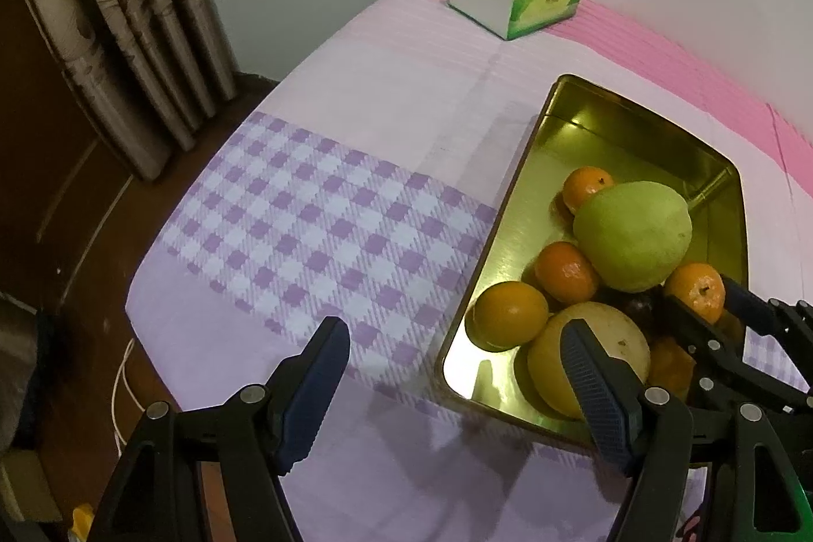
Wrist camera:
Prompt: Would rotating the camera to the left push the gold tin at <588, 124> further from the centre of view?
Response: yes

Prompt: Reading the photo left to right like a line of English text, do you come to the gold tin at <588, 124> before or after the photo's centre?
Response: after

Prompt: To drag the yellow fruit at <511, 312> away from the large green fruit at <633, 229>, should I pull it leftward in the picture?
Response: yes

Prompt: Which way, right or left in the image, would the orange at <698, 284> be shoved if the yellow fruit at <511, 312> were pushed straight into it?
Response: right

Prompt: If this photo were flipped upside down, would the large green fruit at <633, 229> appear below the yellow fruit at <511, 312>?
Response: yes

Prompt: If the items were listed from top to bottom as they appear in the image, would the large green fruit at <633, 229> come after the yellow fruit at <511, 312>?
Response: no

